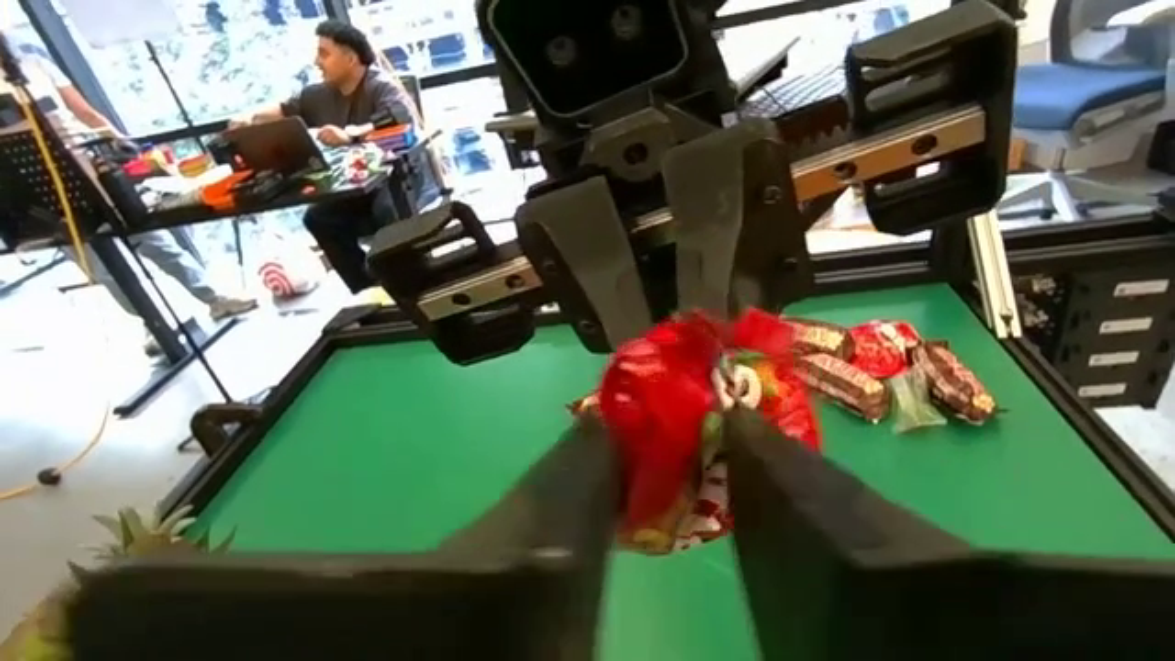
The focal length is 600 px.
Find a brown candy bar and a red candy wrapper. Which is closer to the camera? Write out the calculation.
Brown candy bar: pixel (961, 393), depth ≈ 45.0 cm
Red candy wrapper: pixel (667, 392), depth ≈ 9.7 cm
Compare the depths: 9.7 < 45.0
Closer: red candy wrapper
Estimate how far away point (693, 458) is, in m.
0.098
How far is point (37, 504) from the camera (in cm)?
200.0
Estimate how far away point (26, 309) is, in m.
3.368
